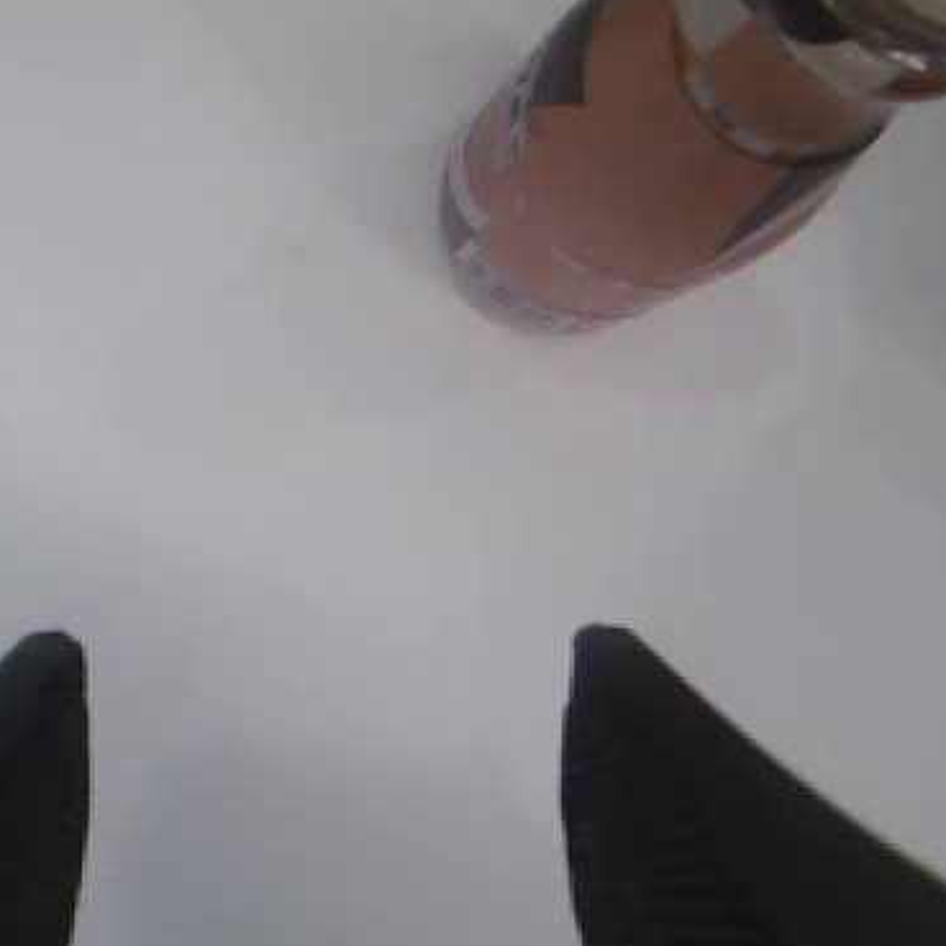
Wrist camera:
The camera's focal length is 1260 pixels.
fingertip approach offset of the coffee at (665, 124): 0.09m
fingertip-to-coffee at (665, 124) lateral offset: 0.05m right
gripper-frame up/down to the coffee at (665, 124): 0.04m up
